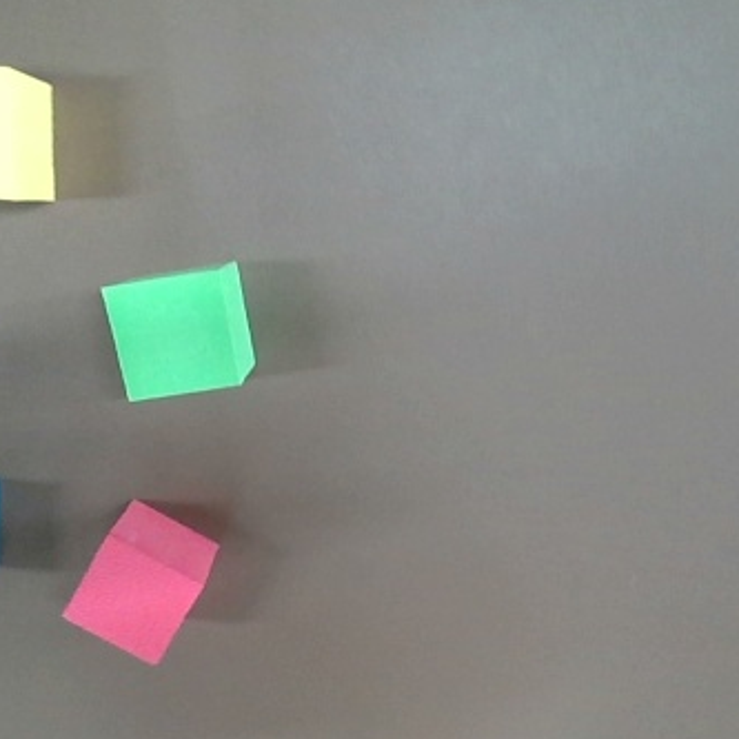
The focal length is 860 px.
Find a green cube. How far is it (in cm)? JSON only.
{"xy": [178, 329], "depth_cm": 43.8}
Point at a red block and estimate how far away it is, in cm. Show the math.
Position in the image: (140, 582)
Edges: (109, 642), (177, 522)
Size in pixels = sqrt((177 - 109)^2 + (642 - 522)^2) = 138 px
Real size: about 8.0 cm
Depth = focal length * real size / size in pixels = 860 * 8.0 / 138 = 49.9 cm
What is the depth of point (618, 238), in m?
0.48
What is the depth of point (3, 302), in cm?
49.1
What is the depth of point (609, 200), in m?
0.47
